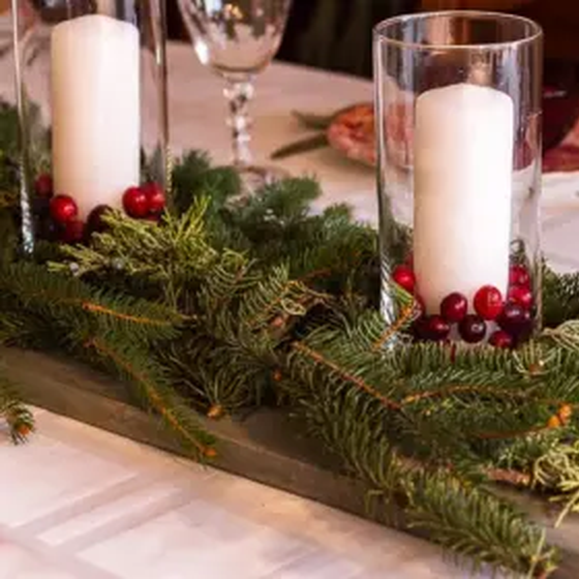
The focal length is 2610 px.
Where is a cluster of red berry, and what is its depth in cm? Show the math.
Location: (484, 311)
Edge pixels: (395, 282), (532, 315)
Span in pixels = sqrt((532 - 395)**2 + (315 - 282)**2) = 141 px
Physical span ~ 8.5 cm
Distance = focal length * physical span / span in pixels = 2610 * 8.5 / 141 = 157.3 cm
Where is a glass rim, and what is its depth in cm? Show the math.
Location: (458, 46)
Edge pixels: (375, 29), (542, 32)
Span in pixels = sqrt((542 - 375)**2 + (32 - 29)**2) = 167 px
Physical span ~ 10.1 cm
Distance = focal length * physical span / span in pixels = 2610 * 10.1 / 167 = 157.9 cm
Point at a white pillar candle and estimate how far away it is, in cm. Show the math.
Location: (462, 191)
Edge pixels: (437, 311), (466, 85)
Span in pixels = sqrt((466 - 437)**2 + (311 - 85)**2) = 228 px
Physical span ~ 13.7 cm
Distance = focal length * physical span / span in pixels = 2610 * 13.7 / 228 = 156.8 cm
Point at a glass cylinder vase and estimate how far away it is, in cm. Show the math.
Location: (462, 170)
Edge pixels: (453, 13), (470, 340)
Span in pixels = sqrt((470 - 453)**2 + (340 - 13)**2) = 327 px
Physical span ~ 19.8 cm
Distance = focal length * physical span / span in pixels = 2610 * 19.8 / 327 = 158.0 cm
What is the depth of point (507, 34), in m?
1.60
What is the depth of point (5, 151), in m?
1.95
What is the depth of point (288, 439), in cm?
152.8
